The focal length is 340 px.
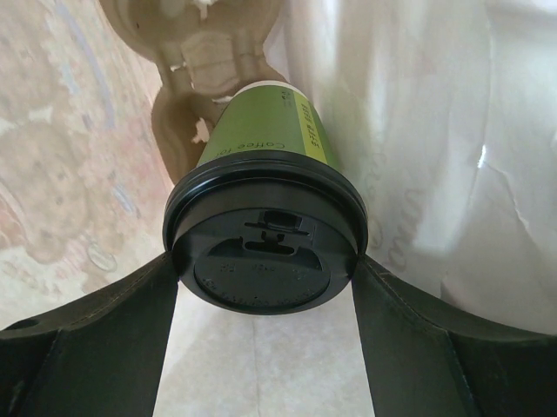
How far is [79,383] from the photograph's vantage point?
0.233 feet

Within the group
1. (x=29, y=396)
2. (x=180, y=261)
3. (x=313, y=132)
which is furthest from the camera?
(x=313, y=132)

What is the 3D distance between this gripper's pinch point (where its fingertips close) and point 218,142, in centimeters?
5.3

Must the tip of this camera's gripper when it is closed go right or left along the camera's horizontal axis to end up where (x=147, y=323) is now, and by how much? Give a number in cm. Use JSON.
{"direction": "left", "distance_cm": 3.5}

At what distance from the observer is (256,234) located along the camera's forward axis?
0.394ft

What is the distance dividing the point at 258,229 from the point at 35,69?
17.8 cm

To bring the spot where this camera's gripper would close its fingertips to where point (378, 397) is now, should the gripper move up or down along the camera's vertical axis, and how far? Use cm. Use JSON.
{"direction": "down", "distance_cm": 3.9}

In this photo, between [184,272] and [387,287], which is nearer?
[387,287]

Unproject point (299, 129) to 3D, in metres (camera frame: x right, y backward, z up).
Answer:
(0.008, -0.150, 0.036)

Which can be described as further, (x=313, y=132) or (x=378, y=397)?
(x=313, y=132)

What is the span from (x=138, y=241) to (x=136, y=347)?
0.504 feet

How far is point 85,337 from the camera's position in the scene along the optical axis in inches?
2.87

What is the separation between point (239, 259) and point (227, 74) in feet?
0.418

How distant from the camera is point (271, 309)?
0.156 metres

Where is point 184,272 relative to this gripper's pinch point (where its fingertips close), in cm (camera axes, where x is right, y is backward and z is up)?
(-3.2, 1.4, -0.5)

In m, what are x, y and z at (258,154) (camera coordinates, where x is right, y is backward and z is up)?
(-0.008, -0.122, 0.021)

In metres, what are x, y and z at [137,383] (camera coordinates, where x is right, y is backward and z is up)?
(-0.042, -0.098, -0.050)

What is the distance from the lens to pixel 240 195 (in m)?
0.116

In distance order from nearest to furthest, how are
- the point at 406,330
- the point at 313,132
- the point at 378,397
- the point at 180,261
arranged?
1. the point at 406,330
2. the point at 378,397
3. the point at 180,261
4. the point at 313,132

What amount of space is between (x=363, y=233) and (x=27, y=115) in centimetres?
20.3

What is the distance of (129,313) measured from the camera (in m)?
0.093

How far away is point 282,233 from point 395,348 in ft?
0.168

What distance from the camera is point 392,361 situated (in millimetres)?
91

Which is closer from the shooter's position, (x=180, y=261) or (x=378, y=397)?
(x=378, y=397)

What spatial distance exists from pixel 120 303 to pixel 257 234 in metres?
0.049

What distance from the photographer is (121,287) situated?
98 mm

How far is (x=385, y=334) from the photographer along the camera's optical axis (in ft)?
0.320
